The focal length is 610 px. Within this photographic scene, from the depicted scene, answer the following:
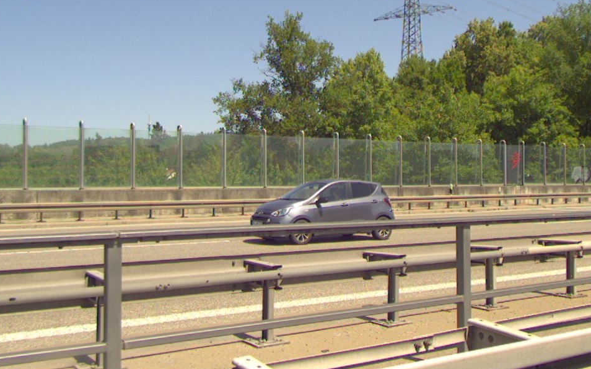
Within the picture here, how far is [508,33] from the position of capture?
5742 centimetres

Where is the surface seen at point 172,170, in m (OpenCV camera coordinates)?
(-5.08, -0.55, 24.99)

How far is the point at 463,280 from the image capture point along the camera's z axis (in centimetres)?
861

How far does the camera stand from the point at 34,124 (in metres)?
21.9

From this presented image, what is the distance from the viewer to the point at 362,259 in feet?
17.6

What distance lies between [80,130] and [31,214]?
3457 millimetres

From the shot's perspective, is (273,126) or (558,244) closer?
(558,244)

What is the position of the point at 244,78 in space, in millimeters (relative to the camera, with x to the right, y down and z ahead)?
(-4500, -8949, 53140)

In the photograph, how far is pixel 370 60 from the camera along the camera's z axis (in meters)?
59.4

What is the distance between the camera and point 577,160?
39940mm

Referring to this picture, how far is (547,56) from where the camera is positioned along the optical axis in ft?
151

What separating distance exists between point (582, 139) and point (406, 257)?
141ft

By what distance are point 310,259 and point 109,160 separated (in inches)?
1119

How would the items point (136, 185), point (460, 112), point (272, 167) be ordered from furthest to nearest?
1. point (460, 112)
2. point (272, 167)
3. point (136, 185)

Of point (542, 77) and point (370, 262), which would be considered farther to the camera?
point (542, 77)

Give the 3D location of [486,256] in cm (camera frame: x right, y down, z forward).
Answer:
(194, 70, 633)

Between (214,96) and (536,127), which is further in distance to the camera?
(214,96)

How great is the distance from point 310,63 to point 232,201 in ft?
101

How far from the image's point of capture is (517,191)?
34.5m

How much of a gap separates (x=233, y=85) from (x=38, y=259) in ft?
140

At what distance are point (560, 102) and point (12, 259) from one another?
41086 mm

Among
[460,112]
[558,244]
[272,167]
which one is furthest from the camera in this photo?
[460,112]

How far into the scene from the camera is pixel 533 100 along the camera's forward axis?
41.1 m
